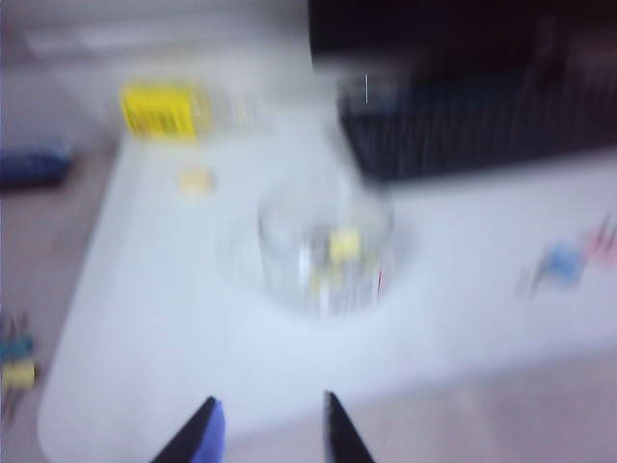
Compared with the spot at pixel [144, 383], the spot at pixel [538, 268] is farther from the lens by 0.056 m.
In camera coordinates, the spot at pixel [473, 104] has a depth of 0.489 m.
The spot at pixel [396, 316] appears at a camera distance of 0.314 m.
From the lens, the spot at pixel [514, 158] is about 0.432 m away.
